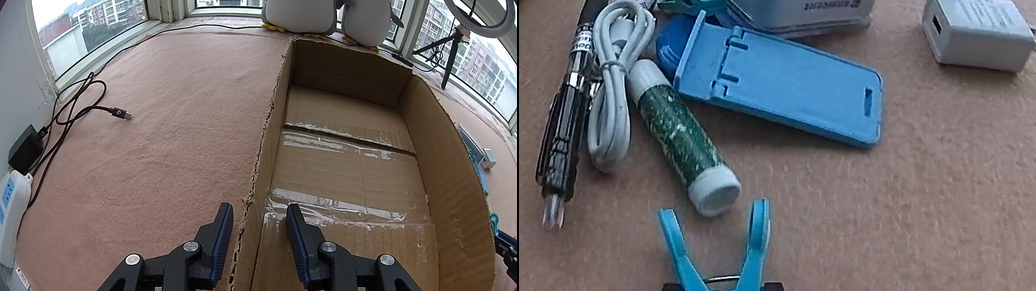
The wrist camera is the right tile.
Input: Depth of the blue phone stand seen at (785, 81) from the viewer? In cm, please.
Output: 16.2 cm
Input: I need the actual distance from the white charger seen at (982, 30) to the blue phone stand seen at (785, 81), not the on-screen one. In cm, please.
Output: 9.4 cm
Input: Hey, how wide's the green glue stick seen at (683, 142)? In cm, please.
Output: 1.5 cm
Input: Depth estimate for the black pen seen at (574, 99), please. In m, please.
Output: 0.153 m
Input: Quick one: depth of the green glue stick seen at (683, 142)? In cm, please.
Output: 14.5 cm
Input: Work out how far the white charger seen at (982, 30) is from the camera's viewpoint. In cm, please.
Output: 16.4 cm
